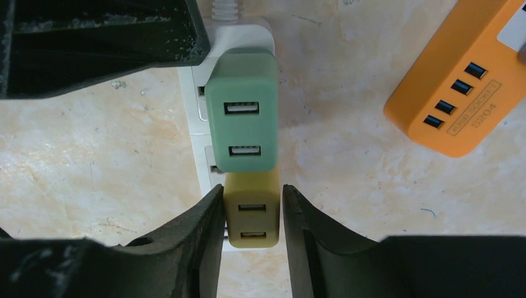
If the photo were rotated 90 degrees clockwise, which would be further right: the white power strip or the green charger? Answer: the white power strip
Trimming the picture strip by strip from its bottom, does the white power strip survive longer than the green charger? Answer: yes
